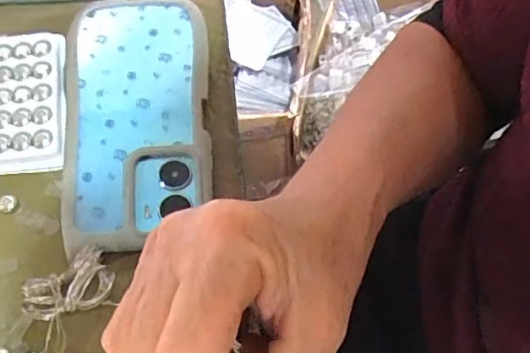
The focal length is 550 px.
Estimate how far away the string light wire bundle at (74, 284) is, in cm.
28.3
